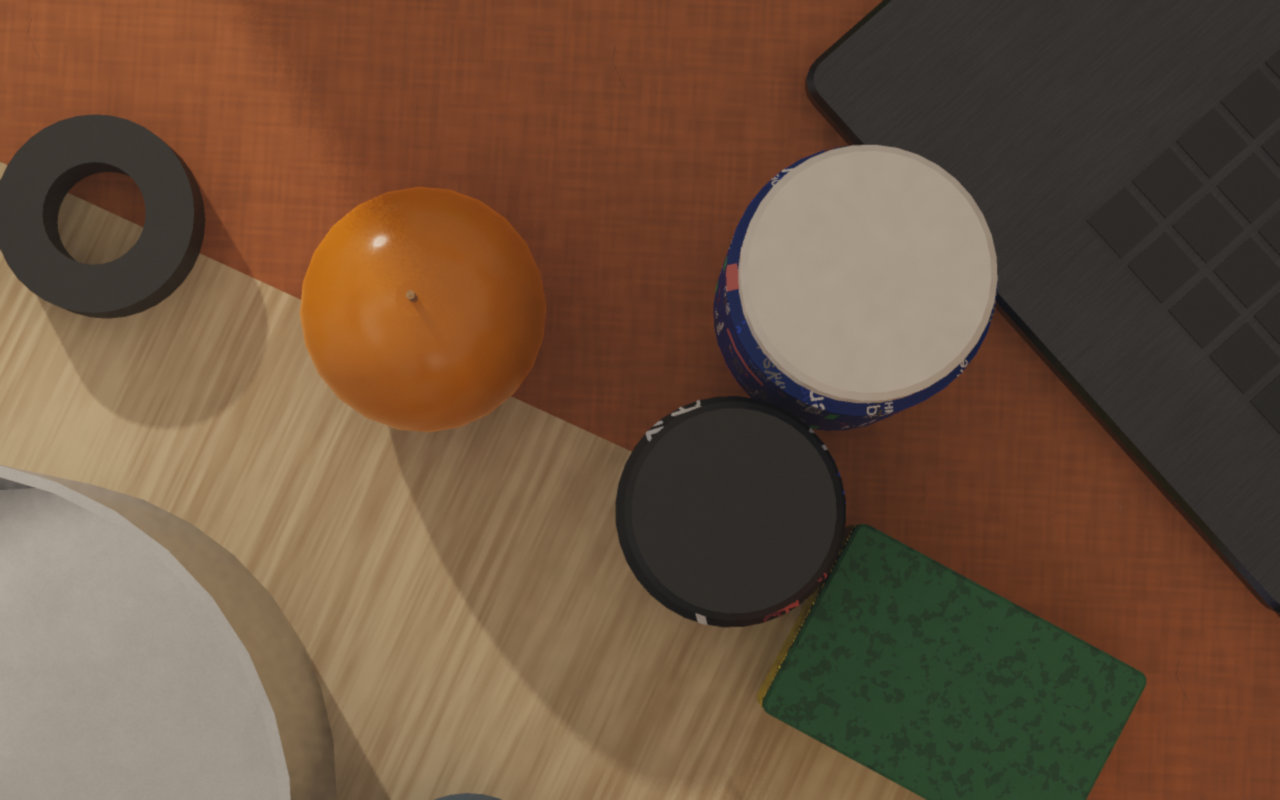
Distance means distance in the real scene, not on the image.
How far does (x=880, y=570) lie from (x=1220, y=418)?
0.399 ft

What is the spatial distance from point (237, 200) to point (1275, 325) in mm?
330

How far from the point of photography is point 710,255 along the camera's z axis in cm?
72.9

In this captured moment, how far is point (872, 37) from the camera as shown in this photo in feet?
2.367

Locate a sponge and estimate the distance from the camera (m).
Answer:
(946, 681), 0.685 m

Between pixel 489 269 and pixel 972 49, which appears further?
pixel 972 49

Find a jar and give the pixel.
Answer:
[730, 511]

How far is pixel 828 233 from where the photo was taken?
0.611 meters

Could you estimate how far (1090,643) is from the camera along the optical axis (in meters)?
0.722

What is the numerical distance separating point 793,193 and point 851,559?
130 mm

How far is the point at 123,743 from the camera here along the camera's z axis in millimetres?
714

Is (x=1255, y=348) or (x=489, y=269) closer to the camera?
(x=489, y=269)

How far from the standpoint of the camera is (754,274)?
0.611m

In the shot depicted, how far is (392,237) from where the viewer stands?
66.4 centimetres

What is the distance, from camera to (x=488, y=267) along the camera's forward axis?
665 millimetres

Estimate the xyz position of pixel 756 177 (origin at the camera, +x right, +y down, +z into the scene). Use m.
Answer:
(0.037, -0.071, 0.731)

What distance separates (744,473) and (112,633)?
0.723 feet

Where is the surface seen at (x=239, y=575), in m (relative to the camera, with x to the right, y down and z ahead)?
(-0.121, 0.053, 0.692)
